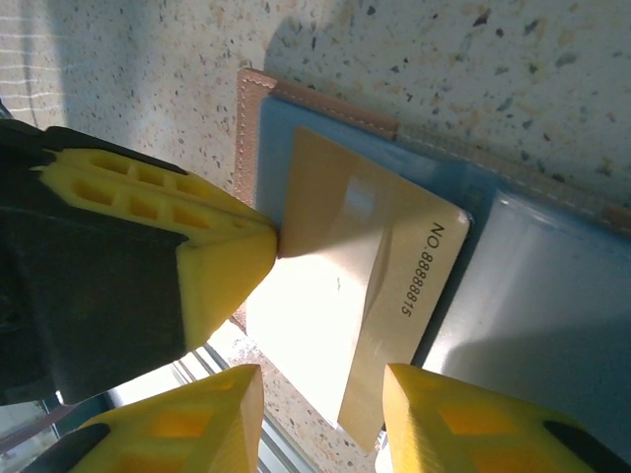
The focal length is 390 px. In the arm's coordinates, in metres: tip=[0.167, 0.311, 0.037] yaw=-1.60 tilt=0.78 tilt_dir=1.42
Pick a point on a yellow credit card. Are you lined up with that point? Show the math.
Yellow credit card: at (355, 296)
Where the gripper would land if lowered straight down: (366, 351)
Offset right in the image ≈ -0.004 m
Offset up in the image ≈ 0.015 m
Image right, in the arm's axes = (cos(yaw), sin(yaw)) = (cos(-1.60), sin(-1.60)) = (-0.029, -1.000)
Image up, in the arm's axes = (-sin(yaw), cos(yaw)) = (1.000, -0.029)
Move = offset right * image right + offset up * image up = -0.004 * (-0.029, -1.000) + 0.015 * (1.000, -0.029) = (0.015, 0.004) m
Target = tip + move = (0.167, 0.311) + (0.015, 0.004) = (0.182, 0.315) m
Length of the move = sqrt(0.015^2 + 0.004^2) = 0.016 m
Lined up (within 0.02 m)? 0.016 < 0.02, so yes
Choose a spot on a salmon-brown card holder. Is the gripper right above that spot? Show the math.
Salmon-brown card holder: at (251, 117)
Where the gripper would land if lowered straight down: (366, 351)
Offset right in the image ≈ -0.057 m
Offset up in the image ≈ 0.058 m
Image right, in the arm's axes = (cos(yaw), sin(yaw)) = (cos(-1.60), sin(-1.60)) = (-0.029, -1.000)
Image up, in the arm's axes = (-sin(yaw), cos(yaw)) = (1.000, -0.029)
Move = offset right * image right + offset up * image up = -0.057 * (-0.029, -1.000) + 0.058 * (1.000, -0.029) = (0.060, 0.055) m
Target = tip + move = (0.167, 0.311) + (0.060, 0.055) = (0.227, 0.366) m
Length of the move = sqrt(0.060^2 + 0.055^2) = 0.081 m
Lined up (within 0.02 m)? 0.081 >= 0.02, so no
